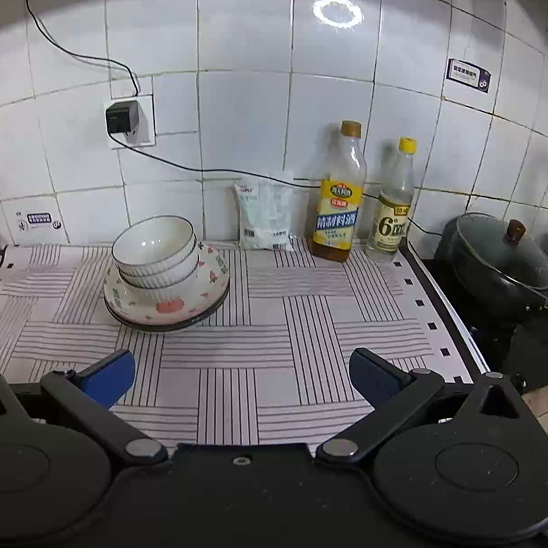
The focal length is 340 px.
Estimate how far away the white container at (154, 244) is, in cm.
49.4
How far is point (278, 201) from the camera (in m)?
0.59
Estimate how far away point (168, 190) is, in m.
0.61
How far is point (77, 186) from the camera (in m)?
0.58
